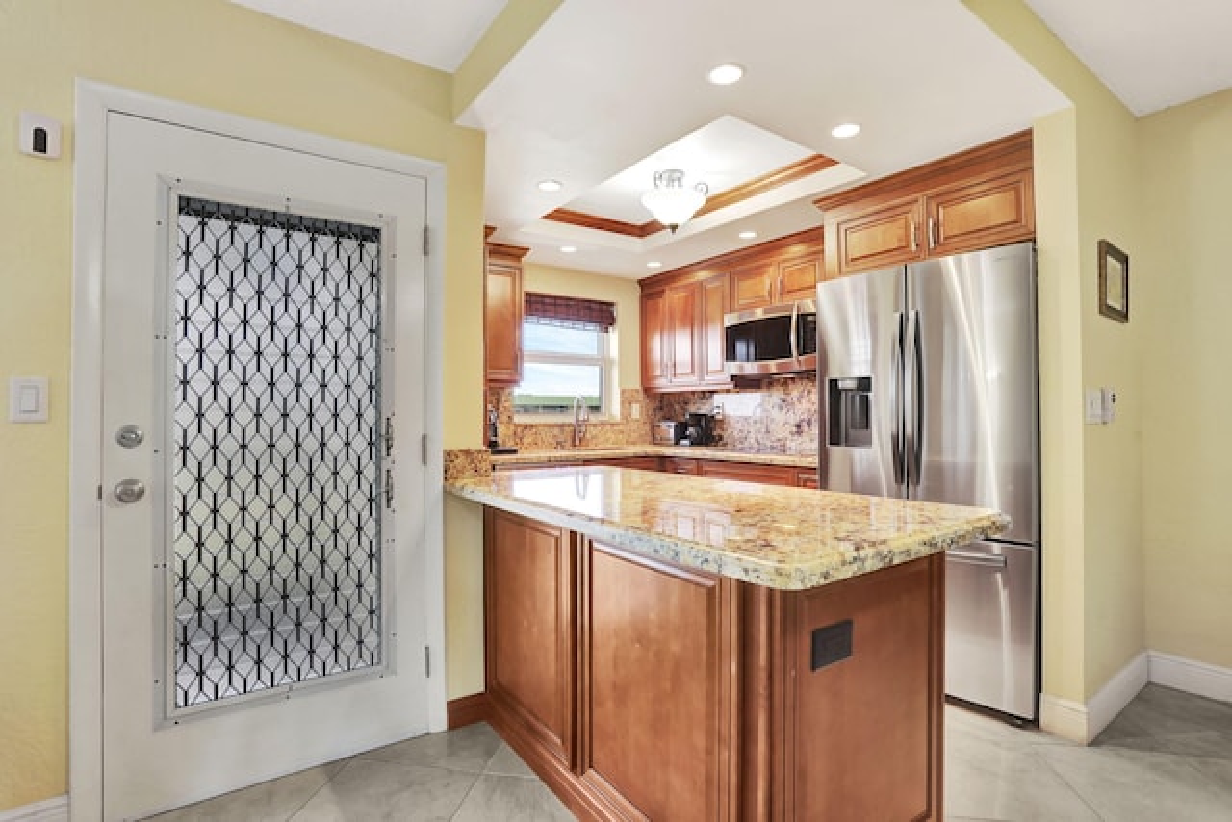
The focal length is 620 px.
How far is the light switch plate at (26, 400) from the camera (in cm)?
166.4
